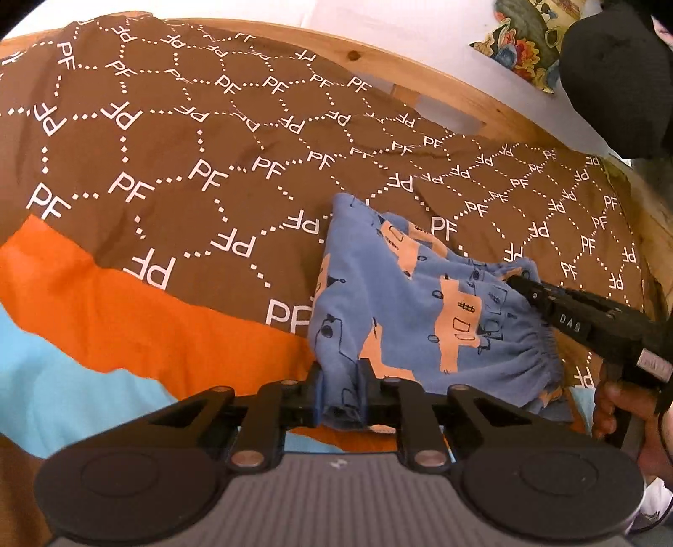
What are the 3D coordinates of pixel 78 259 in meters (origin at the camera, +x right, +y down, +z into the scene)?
(-0.157, -0.020, 0.139)

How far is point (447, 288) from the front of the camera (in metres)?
0.228

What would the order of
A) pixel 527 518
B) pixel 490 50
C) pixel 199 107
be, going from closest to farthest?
pixel 527 518 < pixel 199 107 < pixel 490 50

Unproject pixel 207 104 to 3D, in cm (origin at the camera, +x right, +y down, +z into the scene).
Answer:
(-13.6, -19.2, 25.7)

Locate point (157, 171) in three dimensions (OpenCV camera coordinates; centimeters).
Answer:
(-14.3, -9.5, 20.2)

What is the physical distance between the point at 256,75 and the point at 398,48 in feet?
0.940

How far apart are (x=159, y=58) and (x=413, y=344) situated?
37.3cm

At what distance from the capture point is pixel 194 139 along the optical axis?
0.750 feet

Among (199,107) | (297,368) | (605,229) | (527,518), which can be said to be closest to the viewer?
(527,518)

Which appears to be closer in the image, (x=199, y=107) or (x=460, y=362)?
(x=460, y=362)

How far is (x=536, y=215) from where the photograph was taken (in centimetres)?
35.3

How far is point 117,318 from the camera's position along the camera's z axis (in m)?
0.143

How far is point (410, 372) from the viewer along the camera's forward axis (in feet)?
0.599

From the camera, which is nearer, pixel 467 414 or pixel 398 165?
pixel 467 414

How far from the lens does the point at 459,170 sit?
0.406 meters

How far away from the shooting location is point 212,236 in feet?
0.714

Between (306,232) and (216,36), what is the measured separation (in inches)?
14.19

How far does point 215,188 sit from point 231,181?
0.062 ft

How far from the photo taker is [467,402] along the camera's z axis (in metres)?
0.083

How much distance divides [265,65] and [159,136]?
22.3cm

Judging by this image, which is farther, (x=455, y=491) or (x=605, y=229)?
(x=605, y=229)

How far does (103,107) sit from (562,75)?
1.936 ft

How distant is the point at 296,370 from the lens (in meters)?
0.179
